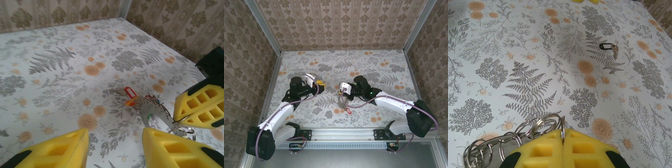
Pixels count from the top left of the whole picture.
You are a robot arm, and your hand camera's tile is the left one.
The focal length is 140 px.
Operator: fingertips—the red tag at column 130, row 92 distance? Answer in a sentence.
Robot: Distance from the claw tips to the red tag at column 130, row 92 is estimated at 0.305 m.
